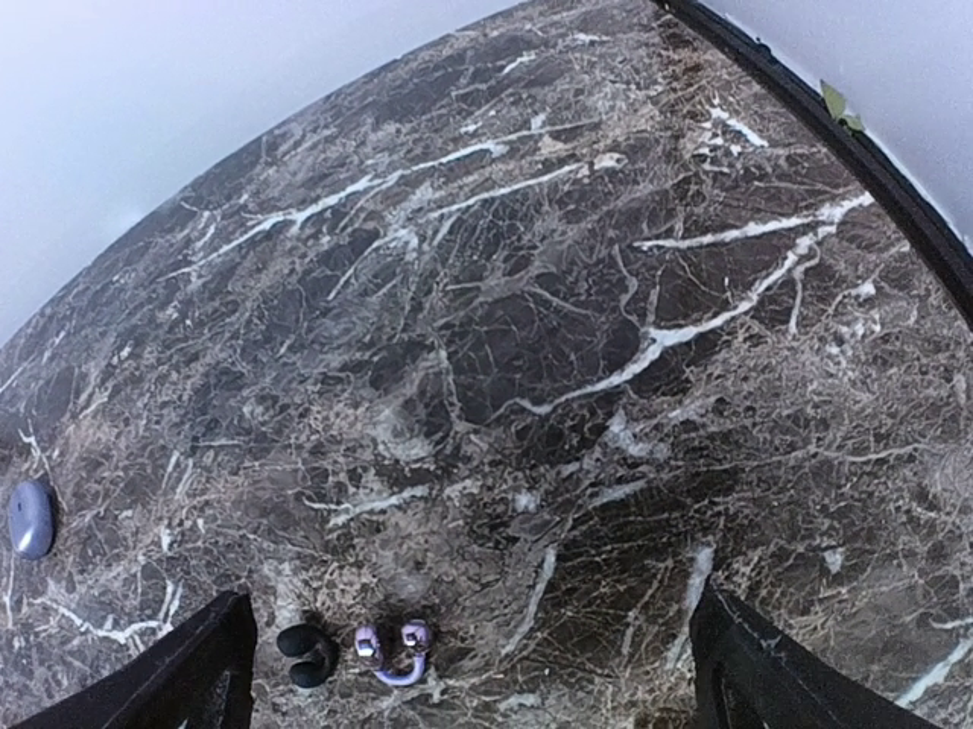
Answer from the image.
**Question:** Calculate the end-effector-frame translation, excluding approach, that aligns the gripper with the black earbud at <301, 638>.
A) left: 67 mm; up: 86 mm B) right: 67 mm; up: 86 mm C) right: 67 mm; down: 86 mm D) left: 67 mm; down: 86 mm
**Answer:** D)

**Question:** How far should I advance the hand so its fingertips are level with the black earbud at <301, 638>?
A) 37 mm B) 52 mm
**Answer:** B)

